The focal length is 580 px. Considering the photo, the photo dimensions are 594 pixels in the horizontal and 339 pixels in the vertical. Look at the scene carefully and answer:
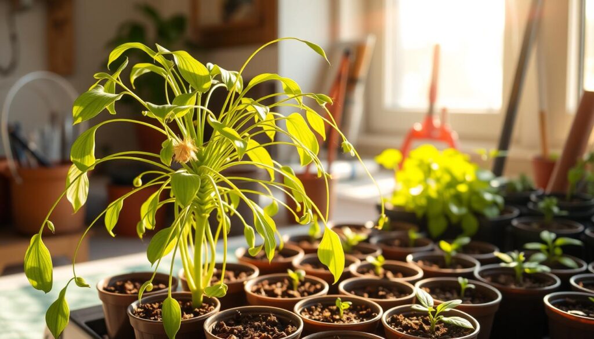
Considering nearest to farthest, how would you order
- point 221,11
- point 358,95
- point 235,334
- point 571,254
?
point 235,334 < point 571,254 < point 358,95 < point 221,11

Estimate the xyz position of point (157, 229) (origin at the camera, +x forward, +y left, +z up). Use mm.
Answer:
(1719, 410, -176)

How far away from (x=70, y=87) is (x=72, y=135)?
22 centimetres

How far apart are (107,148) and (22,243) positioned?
150 cm

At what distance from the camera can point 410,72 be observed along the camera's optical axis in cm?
237

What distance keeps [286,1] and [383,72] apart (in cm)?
50

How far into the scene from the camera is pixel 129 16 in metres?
3.27

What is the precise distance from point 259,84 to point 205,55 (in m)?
1.74

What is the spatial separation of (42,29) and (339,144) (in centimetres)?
186

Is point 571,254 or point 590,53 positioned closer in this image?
point 571,254

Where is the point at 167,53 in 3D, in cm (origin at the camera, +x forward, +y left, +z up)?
(58, 13, 12)

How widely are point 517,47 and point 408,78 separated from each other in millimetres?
564

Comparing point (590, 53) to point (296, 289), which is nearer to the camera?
point (296, 289)

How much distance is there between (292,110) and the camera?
8.32 ft

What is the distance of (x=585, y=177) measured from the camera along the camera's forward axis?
51.2 inches

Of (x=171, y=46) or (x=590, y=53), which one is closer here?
(x=590, y=53)

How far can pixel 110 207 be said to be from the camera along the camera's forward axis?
66 centimetres

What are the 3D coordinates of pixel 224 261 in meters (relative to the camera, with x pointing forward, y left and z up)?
(0.66, 0.08, -0.10)

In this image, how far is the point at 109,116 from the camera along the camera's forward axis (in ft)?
10.2

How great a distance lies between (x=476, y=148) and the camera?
79.4 inches

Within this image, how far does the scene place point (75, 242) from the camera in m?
1.67

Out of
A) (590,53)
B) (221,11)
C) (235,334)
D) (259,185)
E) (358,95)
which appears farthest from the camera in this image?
(221,11)

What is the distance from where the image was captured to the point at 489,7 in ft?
6.68
